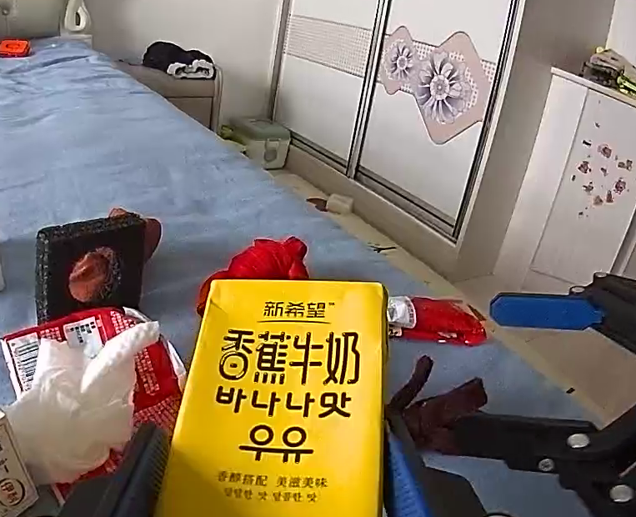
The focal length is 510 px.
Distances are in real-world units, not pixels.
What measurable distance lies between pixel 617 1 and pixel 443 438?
182.7 cm

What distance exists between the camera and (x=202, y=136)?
697 mm

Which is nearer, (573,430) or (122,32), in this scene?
(573,430)

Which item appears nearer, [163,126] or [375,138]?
[163,126]

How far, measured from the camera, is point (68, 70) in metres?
1.07

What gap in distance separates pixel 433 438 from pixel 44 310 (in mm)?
225

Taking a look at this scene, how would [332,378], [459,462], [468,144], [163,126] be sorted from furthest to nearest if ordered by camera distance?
1. [468,144]
2. [163,126]
3. [459,462]
4. [332,378]

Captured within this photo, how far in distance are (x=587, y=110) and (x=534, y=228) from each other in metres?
0.43

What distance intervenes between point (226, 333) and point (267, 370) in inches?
0.62

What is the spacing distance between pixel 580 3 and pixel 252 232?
4.864 ft

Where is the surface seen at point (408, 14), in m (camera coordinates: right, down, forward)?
(0.323, -0.845, 1.621)

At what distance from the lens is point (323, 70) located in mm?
2012

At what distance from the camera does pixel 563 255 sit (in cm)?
155.0

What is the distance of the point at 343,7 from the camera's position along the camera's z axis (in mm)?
1849

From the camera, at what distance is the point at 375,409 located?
110 millimetres

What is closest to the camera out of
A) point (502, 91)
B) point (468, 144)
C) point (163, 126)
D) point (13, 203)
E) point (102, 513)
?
point (102, 513)

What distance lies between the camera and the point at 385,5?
167.9 centimetres

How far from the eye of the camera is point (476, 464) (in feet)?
0.80

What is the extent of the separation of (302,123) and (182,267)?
190.4 centimetres

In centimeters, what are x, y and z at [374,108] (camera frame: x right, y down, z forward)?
(21.3, -55.0, 182.7)

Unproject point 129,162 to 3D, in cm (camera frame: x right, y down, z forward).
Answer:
(-21.6, -11.5, 56.2)

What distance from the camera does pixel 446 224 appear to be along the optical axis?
1.63m

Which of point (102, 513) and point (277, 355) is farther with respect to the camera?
point (277, 355)
